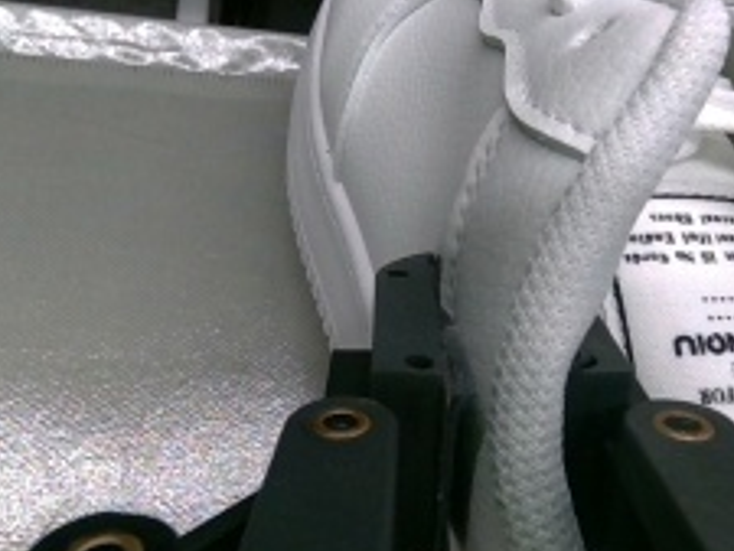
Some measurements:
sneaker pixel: (419, 86)
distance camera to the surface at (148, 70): 23 cm
